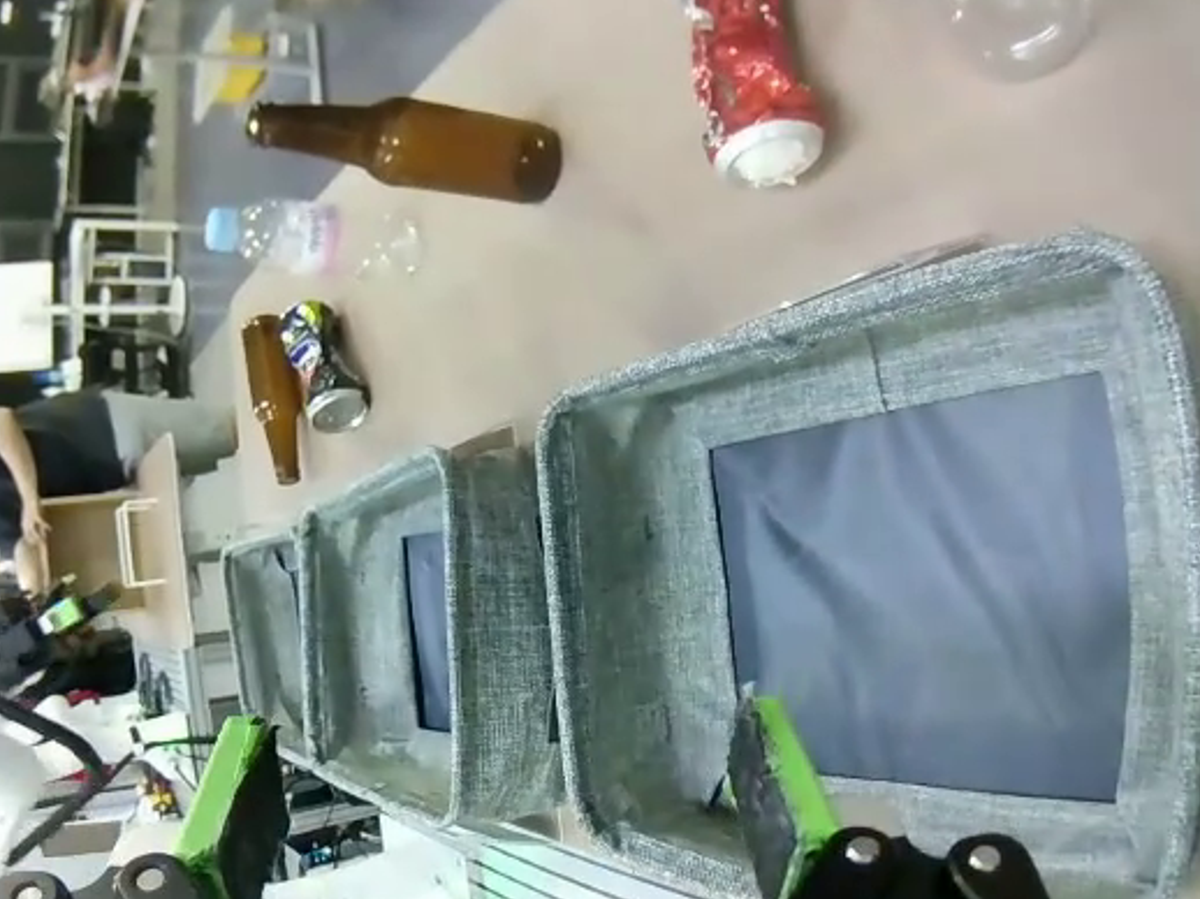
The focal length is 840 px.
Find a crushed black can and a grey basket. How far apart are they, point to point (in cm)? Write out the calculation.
Crushed black can: pixel (334, 395), depth ≈ 74.8 cm
Grey basket: pixel (999, 318), depth ≈ 26.8 cm
Difference across the image ≈ 32.8 cm
Depth difference = 74.8 - 26.8 = 48.0 cm
Distance = √(difference across the image² + depth difference²) = √(32.8² + 48.0²) = 58.1 cm
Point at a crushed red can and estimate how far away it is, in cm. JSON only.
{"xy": [767, 121], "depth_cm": 31.9}
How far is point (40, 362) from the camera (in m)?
4.541
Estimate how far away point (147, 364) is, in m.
4.882
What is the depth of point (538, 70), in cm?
51.2
